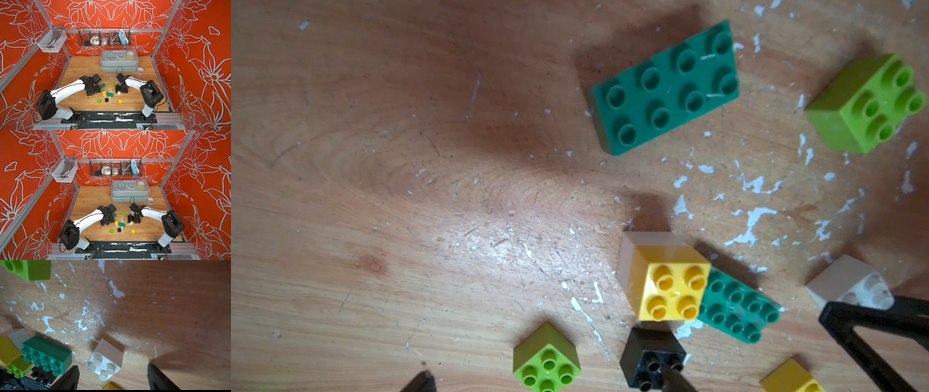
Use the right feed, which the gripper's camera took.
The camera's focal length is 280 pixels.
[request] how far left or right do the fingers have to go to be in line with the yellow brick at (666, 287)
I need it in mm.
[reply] About 59mm right, I think.
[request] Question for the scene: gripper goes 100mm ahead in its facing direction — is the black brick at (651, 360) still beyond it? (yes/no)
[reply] no
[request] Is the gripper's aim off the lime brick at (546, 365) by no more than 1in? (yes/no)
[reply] no
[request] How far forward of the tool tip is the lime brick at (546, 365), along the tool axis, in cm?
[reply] Roughly 5.4cm.
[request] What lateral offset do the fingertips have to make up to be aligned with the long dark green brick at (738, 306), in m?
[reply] About 0.119m right, I think.
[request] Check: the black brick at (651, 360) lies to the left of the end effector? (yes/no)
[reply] no
